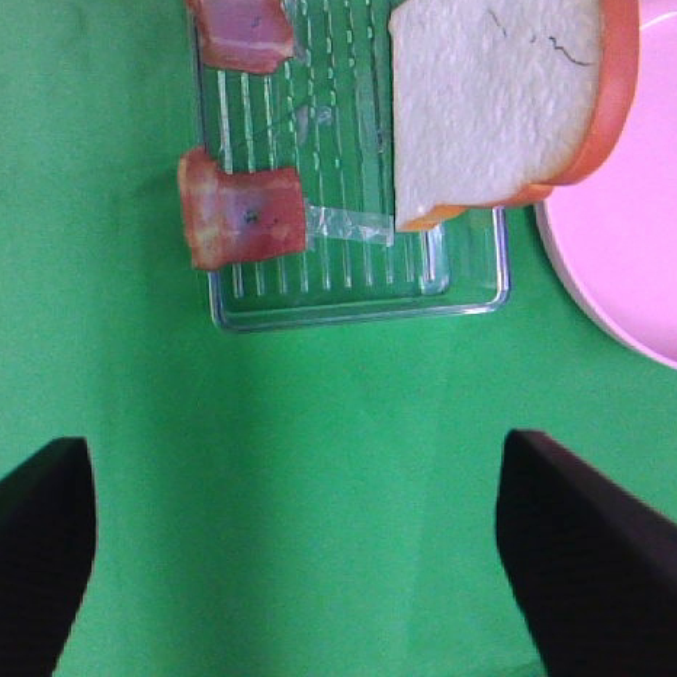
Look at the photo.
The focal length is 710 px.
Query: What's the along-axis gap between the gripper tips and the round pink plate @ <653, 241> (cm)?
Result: 26.9 cm
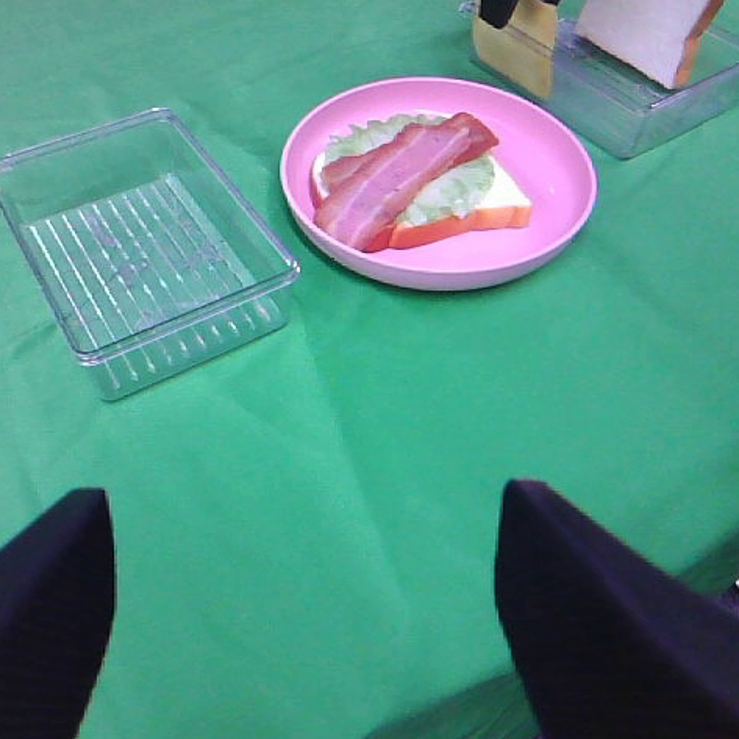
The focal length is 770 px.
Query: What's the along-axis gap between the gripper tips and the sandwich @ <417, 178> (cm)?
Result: 41.4 cm
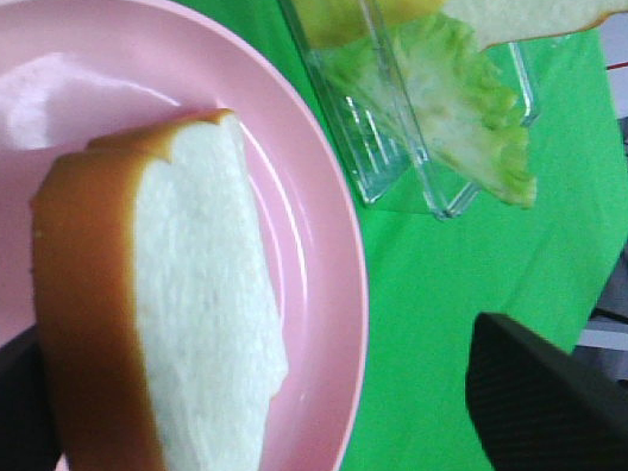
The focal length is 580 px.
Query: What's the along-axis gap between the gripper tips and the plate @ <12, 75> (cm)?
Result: 7.3 cm
